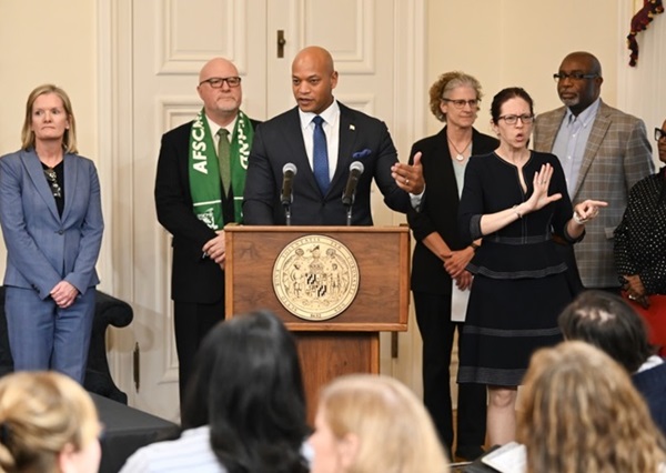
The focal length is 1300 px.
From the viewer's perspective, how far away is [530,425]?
2.30m

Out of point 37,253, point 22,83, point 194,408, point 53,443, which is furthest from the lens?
point 22,83

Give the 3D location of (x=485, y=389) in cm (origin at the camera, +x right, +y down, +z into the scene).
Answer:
(73, 73, 621)

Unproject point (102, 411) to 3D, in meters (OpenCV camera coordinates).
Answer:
(-0.82, 0.62, 4.65)

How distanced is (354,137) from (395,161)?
0.20m

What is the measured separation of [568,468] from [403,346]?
485cm

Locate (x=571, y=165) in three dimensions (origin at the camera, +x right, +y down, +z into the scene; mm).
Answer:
(1066, -315, 5828)

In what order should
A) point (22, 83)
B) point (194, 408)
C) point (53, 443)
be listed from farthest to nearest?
point (22, 83), point (194, 408), point (53, 443)

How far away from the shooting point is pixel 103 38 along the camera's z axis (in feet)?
21.6

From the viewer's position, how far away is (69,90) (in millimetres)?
6559

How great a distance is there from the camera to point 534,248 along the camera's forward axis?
4.98 metres

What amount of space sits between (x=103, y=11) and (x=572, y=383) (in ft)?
15.8

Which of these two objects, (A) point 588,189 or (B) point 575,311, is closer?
(B) point 575,311

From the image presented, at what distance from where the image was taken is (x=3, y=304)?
6.07 m

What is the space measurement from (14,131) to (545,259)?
9.38 ft

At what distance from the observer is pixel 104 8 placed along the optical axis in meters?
6.57

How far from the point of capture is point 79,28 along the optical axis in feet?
21.6

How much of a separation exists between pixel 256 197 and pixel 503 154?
97 centimetres

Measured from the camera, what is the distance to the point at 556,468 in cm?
228

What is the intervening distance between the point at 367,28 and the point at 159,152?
1.38 meters

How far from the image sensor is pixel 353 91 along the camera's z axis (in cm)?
699

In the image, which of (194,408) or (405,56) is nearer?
(194,408)

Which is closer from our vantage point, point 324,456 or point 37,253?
point 324,456
